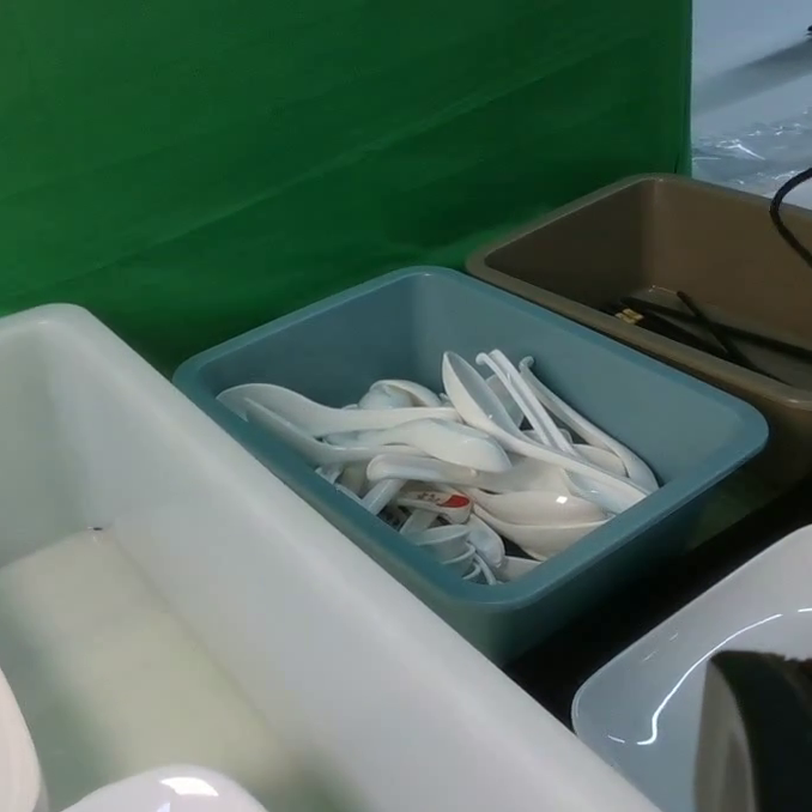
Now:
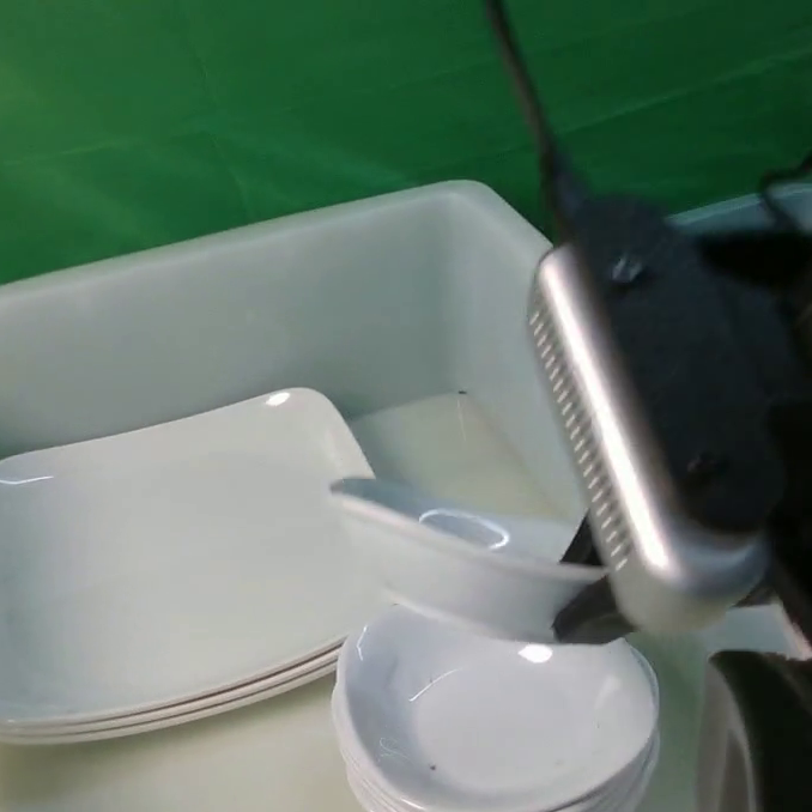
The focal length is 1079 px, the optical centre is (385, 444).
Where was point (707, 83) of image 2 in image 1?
[302, 178]
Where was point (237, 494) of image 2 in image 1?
out of view
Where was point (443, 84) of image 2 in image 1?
[17, 205]
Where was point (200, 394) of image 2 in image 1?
out of view
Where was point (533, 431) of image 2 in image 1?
[174, 569]
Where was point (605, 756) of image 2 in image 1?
out of view
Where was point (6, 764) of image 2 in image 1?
out of view
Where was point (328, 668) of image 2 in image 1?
out of view
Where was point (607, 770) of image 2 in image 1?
out of view
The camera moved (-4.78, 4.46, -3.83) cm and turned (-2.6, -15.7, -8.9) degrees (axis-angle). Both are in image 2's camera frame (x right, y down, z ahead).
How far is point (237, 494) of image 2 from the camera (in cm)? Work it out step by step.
Match in image 1: out of view, so can't triangulate
Estimated depth ≈ 67.3 cm
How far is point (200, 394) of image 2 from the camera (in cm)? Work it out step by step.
Match in image 1: out of view, so can't triangulate
Estimated depth ≈ 71.4 cm
